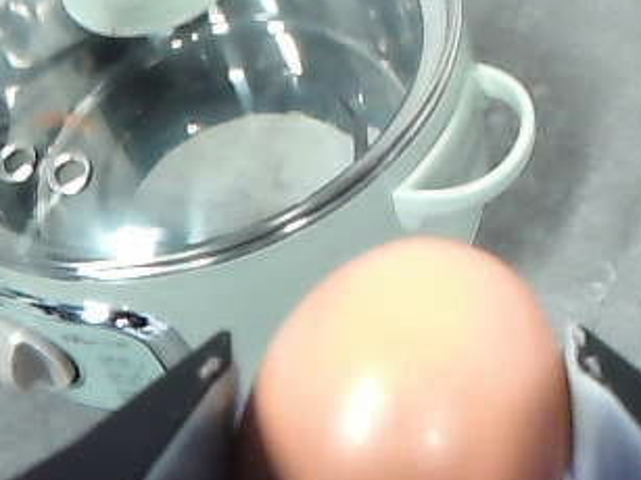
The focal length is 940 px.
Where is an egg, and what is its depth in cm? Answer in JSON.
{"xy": [406, 433], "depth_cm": 10.2}
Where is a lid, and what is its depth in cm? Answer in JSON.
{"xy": [182, 57], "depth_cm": 49.6}
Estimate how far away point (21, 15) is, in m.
0.446
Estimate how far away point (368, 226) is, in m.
0.344
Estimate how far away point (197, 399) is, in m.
0.105
